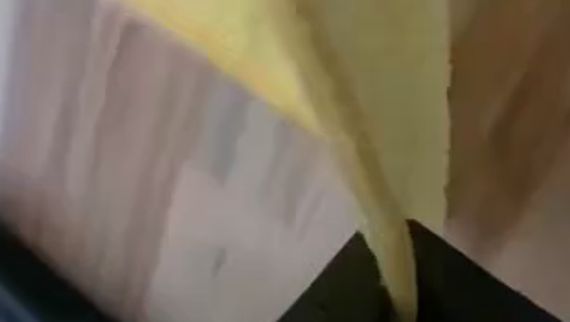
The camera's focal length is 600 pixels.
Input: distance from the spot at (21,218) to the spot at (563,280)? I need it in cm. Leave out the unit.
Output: 19.3
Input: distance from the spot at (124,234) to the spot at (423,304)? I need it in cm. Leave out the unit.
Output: 14.0
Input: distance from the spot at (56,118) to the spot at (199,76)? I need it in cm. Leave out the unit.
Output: 6.7
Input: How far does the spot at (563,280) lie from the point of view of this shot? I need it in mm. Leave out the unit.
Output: 122
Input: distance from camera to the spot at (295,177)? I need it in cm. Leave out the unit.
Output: 15.5
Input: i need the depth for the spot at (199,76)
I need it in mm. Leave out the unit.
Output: 163
